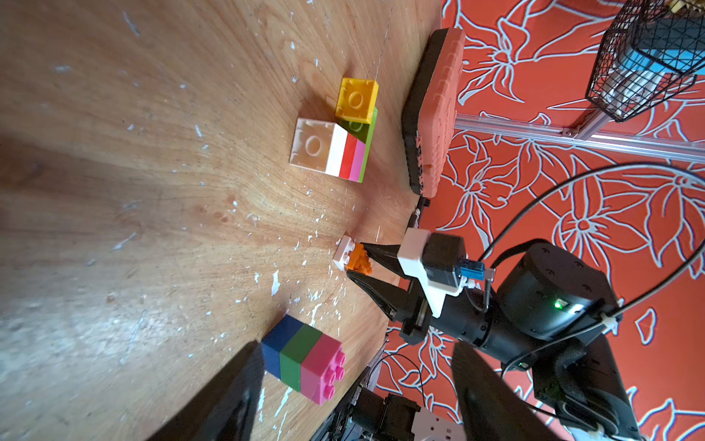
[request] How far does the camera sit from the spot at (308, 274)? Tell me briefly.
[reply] 24.2 cm from the camera.
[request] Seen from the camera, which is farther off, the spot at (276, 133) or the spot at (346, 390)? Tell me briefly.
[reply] Farther: the spot at (346, 390)
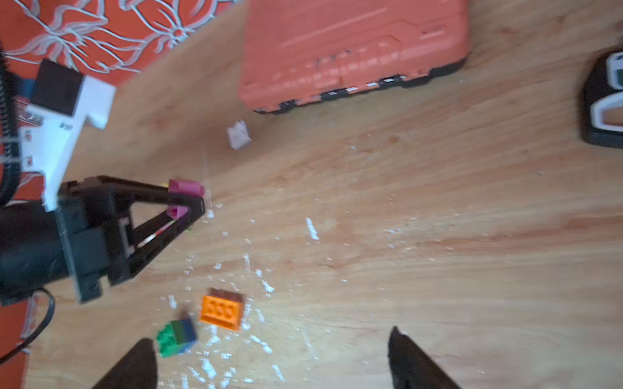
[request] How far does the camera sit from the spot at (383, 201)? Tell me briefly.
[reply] 33.3 cm from the camera.
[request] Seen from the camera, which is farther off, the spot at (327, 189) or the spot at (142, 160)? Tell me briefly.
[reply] Farther: the spot at (142, 160)
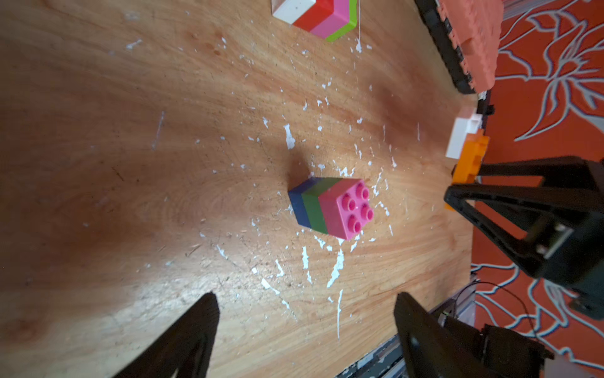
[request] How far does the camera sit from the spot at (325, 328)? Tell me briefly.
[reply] 21.9 cm from the camera.
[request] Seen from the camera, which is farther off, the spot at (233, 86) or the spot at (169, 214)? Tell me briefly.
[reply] Farther: the spot at (233, 86)
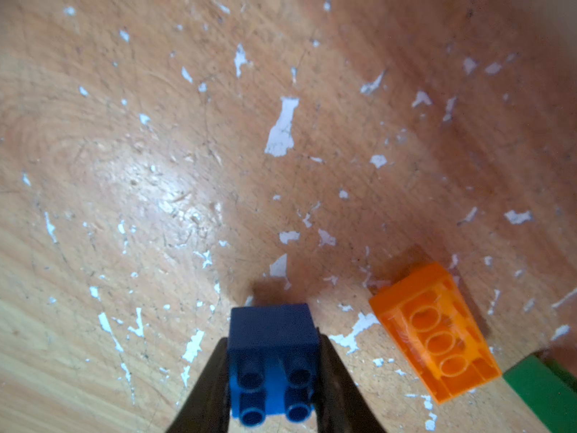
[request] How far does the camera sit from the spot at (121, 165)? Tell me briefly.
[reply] 8.7 cm from the camera.
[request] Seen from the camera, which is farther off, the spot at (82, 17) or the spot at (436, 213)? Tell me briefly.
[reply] Farther: the spot at (436, 213)
